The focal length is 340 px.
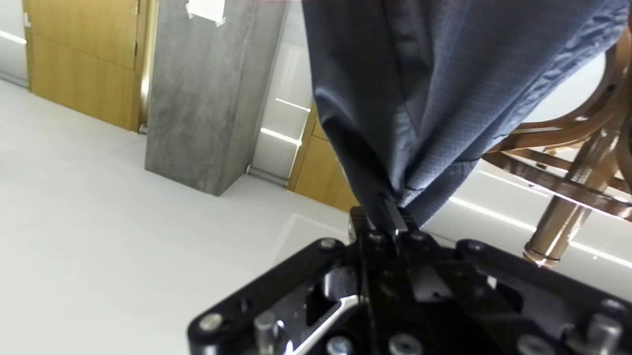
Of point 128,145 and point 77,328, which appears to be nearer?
point 77,328

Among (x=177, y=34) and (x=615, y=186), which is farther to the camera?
(x=177, y=34)

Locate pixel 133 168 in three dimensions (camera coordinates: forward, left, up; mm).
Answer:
(2388, 1257, 58)

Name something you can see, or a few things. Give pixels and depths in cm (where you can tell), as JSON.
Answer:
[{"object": "cloth", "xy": [395, 99]}, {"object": "rack", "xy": [587, 133], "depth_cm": 39.7}]

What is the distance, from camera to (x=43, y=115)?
269.2 centimetres

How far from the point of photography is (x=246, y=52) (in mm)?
1989

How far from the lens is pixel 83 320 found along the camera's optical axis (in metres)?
1.324

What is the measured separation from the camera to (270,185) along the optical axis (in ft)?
9.080

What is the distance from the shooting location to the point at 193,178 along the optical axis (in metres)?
2.384

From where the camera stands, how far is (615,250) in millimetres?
2531

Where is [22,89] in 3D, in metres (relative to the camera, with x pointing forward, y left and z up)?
(2.983, 2.540, 0.770)

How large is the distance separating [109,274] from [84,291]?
0.413 ft

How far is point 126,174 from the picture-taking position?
230.0 centimetres

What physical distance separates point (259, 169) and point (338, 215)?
0.766 meters

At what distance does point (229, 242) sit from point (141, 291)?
1.839 ft

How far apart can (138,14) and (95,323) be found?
7.105 feet

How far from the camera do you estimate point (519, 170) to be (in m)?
0.360

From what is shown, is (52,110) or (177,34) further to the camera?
(52,110)
